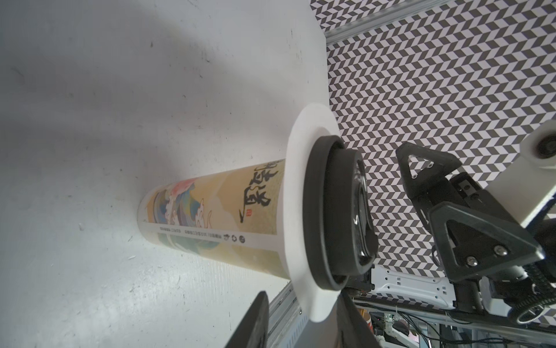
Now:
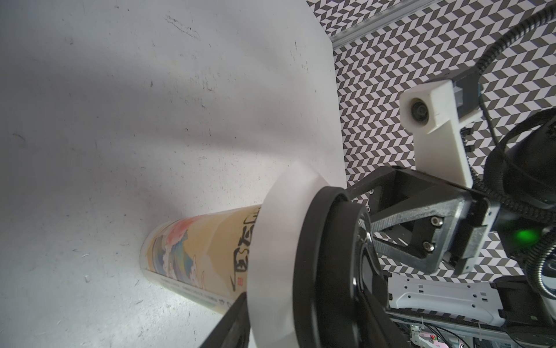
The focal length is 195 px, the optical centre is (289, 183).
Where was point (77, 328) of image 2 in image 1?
[69, 274]
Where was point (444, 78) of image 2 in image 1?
moved
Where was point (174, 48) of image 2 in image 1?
[175, 13]
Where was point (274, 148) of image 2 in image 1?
[267, 130]
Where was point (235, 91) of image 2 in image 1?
[233, 67]
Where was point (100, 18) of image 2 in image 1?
out of view
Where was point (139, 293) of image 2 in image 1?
[132, 249]
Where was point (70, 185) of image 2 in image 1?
[67, 130]
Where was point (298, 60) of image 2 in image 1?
[293, 49]
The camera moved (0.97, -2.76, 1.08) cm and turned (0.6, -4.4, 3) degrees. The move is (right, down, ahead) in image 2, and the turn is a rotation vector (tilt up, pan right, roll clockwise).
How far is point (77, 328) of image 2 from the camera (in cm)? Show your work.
Same point in image 1: (69, 274)
Lens distortion: small, but non-square pixels can throw off triangulation
Depth ≈ 14.2 cm
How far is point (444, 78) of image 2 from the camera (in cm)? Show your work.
Same point in image 1: it moved, so can't triangulate
Depth ≈ 14.5 cm
